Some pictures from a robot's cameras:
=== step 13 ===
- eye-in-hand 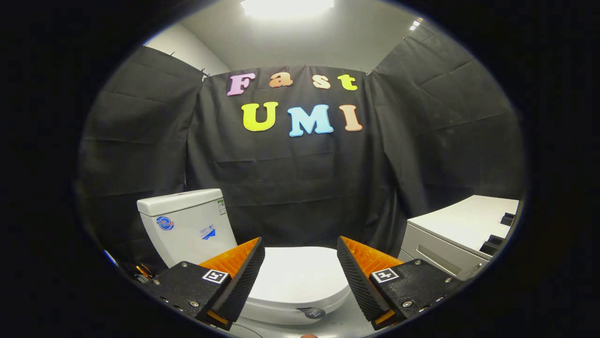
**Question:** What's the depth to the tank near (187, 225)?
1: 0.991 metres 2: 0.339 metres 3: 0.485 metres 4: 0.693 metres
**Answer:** 2

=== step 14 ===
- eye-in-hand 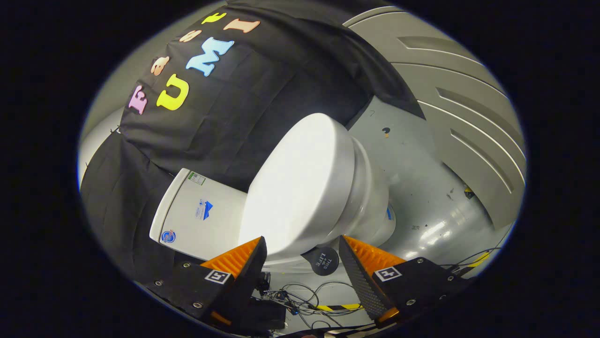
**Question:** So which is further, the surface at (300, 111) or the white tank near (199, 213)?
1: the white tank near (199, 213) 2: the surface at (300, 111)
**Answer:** 2

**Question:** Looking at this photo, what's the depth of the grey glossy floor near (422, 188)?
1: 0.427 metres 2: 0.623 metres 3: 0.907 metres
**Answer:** 1

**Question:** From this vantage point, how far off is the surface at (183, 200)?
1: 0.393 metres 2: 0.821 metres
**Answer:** 1

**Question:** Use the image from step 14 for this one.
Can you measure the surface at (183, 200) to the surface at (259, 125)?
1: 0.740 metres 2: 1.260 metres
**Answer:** 1

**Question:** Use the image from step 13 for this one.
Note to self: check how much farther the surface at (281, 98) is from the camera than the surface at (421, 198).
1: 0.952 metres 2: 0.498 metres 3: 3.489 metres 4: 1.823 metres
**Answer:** 2

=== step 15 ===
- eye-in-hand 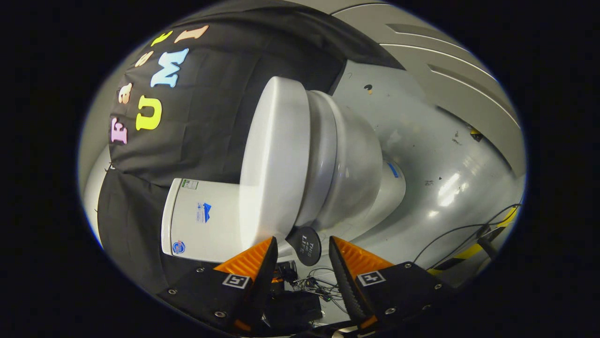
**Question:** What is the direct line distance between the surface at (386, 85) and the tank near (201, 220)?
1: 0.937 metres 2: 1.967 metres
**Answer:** 1

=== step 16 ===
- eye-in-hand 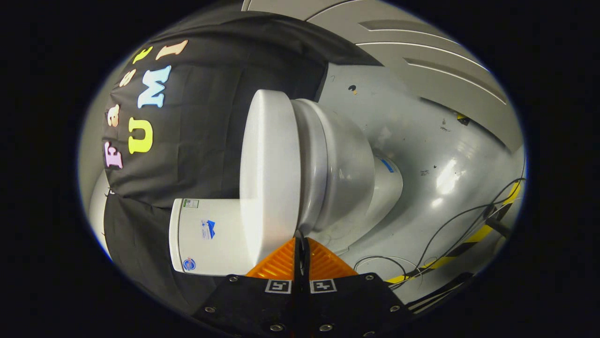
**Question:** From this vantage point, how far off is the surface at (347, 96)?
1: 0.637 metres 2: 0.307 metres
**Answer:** 1

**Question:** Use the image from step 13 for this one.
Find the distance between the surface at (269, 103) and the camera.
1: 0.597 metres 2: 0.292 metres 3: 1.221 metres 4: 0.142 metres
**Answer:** 3

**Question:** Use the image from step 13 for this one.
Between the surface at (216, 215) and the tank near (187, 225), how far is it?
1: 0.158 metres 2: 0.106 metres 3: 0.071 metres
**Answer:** 1

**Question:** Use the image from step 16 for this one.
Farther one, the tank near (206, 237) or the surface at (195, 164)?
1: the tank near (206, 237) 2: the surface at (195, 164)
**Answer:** 2

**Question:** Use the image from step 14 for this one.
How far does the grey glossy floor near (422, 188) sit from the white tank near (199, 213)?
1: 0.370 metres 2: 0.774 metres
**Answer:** 2

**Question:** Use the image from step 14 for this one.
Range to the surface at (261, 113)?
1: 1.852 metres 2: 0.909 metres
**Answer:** 2

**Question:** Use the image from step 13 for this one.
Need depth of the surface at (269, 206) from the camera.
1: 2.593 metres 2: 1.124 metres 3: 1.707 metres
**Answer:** 2

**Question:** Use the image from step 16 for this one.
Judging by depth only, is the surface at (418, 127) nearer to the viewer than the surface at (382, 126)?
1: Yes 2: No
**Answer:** 1

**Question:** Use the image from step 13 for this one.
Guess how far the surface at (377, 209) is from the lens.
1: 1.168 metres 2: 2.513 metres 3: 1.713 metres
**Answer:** 1

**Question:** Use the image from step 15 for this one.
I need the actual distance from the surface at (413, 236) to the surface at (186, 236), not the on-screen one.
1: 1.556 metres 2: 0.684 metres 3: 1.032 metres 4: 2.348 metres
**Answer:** 2

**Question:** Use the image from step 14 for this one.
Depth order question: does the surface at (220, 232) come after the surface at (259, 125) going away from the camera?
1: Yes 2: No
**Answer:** 2

